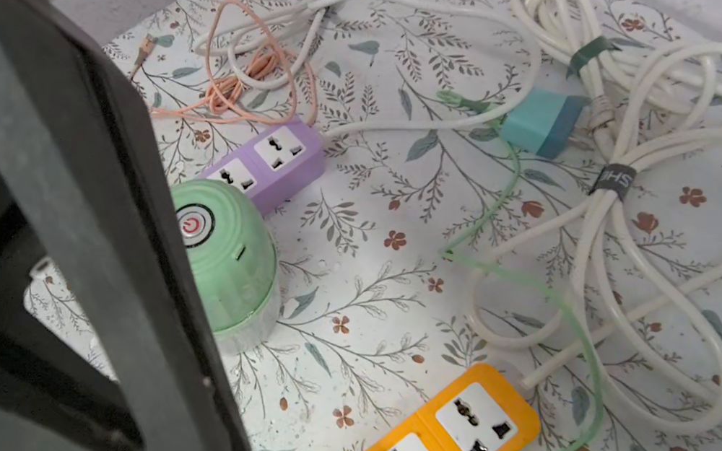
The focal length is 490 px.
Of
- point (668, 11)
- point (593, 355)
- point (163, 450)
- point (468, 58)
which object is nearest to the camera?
point (163, 450)

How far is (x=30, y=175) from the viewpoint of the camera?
60mm

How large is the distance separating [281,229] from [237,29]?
246 mm

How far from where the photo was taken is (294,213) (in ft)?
1.358

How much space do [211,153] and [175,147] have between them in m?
0.039

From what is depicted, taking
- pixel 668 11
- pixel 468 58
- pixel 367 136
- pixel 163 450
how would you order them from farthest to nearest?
pixel 668 11 > pixel 468 58 > pixel 367 136 > pixel 163 450

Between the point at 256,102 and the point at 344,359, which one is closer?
the point at 344,359

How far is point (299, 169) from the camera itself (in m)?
0.405

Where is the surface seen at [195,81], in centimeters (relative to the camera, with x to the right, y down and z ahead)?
(-17.6, -14.2, 49.5)

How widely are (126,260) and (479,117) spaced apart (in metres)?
0.400

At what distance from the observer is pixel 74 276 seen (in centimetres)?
6.4

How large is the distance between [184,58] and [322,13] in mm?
153

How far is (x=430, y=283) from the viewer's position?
0.383 meters

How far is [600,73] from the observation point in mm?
458

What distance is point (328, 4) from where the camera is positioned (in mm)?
535

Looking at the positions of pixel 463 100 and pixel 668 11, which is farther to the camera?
pixel 668 11

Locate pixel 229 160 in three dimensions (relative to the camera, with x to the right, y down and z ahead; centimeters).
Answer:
(-11.4, -5.2, 40.3)

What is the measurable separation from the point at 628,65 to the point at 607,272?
0.552 feet

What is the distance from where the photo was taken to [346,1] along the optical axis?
21.76 inches

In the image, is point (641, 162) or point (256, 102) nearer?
point (641, 162)

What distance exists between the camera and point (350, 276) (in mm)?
385

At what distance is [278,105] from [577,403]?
1.095ft

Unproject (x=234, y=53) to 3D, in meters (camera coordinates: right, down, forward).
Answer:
(-0.137, -0.170, 0.508)
